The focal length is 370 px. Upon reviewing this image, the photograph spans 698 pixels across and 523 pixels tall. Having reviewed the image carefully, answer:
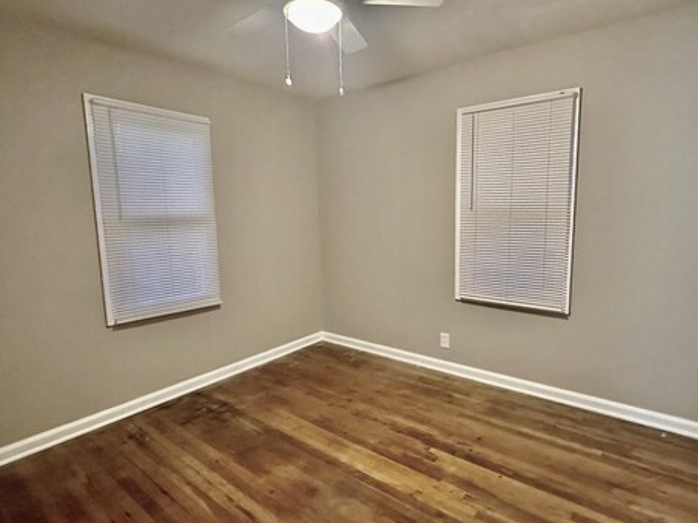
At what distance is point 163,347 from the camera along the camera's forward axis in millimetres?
2928

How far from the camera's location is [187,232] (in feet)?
9.75

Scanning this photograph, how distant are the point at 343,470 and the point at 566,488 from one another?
1129mm

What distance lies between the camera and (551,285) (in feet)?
8.30

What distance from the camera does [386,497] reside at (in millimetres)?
1806

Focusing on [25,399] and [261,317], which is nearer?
[25,399]

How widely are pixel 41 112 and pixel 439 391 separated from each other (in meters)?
3.15

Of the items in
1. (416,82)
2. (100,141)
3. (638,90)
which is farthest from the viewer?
(416,82)

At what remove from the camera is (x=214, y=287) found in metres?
3.18

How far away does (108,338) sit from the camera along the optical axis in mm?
2655

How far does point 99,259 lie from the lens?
2577mm

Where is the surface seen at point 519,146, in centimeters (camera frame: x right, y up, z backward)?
(121, 81, -257)

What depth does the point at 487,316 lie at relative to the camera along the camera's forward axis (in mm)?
2907

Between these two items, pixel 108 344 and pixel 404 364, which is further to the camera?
pixel 404 364

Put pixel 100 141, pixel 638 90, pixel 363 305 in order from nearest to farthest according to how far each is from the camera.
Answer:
pixel 638 90, pixel 100 141, pixel 363 305

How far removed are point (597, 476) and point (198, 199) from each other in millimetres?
3149

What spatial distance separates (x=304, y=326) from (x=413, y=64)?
2638mm

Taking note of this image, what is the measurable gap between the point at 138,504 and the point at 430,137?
2998 mm

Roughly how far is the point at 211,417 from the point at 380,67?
2860 mm

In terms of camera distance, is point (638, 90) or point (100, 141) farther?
point (100, 141)

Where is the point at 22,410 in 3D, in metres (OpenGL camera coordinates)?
(-1.90, -0.87, -2.34)

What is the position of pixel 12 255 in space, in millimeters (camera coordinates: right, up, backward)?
(-1895, 34, -2276)

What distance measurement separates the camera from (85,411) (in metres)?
2.57
